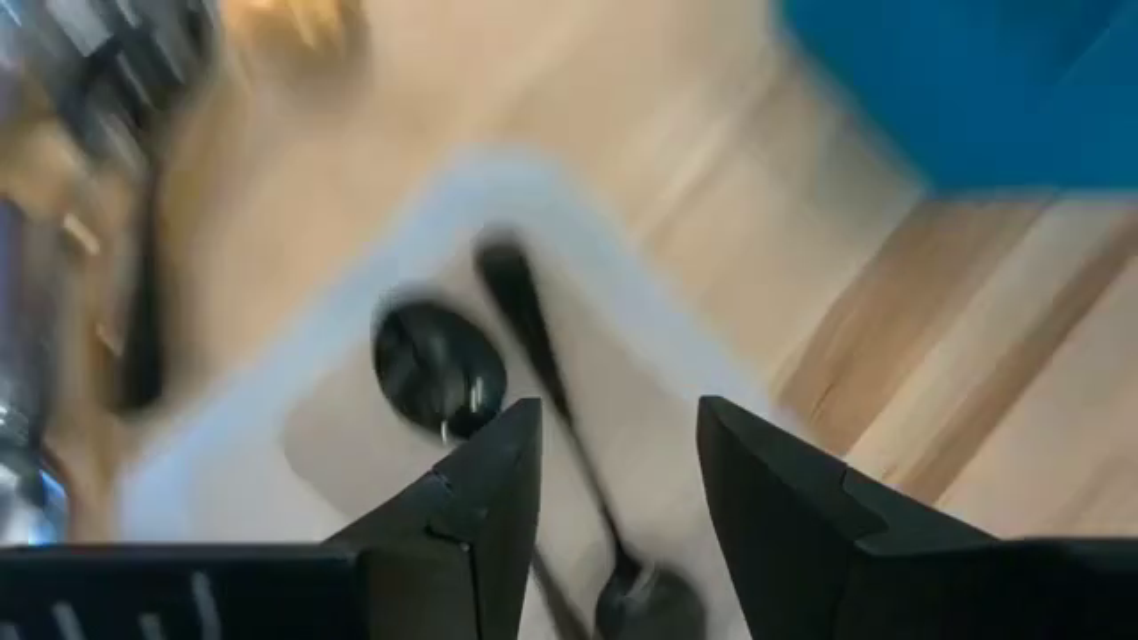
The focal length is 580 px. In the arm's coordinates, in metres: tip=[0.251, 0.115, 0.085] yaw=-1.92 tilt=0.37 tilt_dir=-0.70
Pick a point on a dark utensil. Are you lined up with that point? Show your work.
Dark utensil: at (144, 312)
Spot straight below the gripper: (568, 380)
Error right in the image ≈ -0.133 m
Error up in the image ≈ 0.024 m
Image right, in the arm's axes = (cos(yaw), sin(yaw)) = (cos(-1.92), sin(-1.92)) = (-0.342, -0.940)
Image up, in the arm's axes = (-sin(yaw), cos(yaw)) = (0.940, -0.342)
Move = error right × image right + error up × image up = -0.133 × (-0.342, -0.940) + 0.024 × (0.940, -0.342) = (0.068, 0.117) m
Goal = tip + move = (0.251, 0.115) + (0.068, 0.117) = (0.319, 0.232) m
Distance to move = √(0.068² + 0.117²) = 0.135 m
Lined up (within 0.02 m)? 0.135 ≥ 0.02, so no
